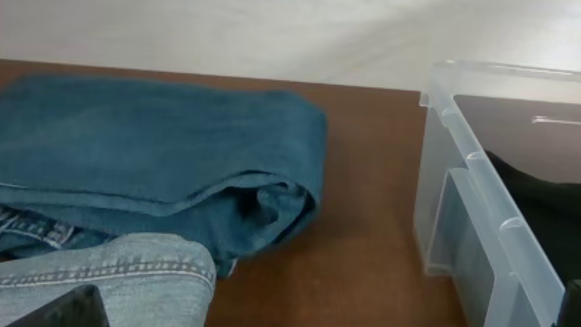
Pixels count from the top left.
### Quick check: does the blue garment at (88, 161) need to move right to match the stationary gripper's horizontal position?
yep

### would the gripper's fingertips end up beyond the blue garment at (88, 161) after going 15 centimetres forward?
nope

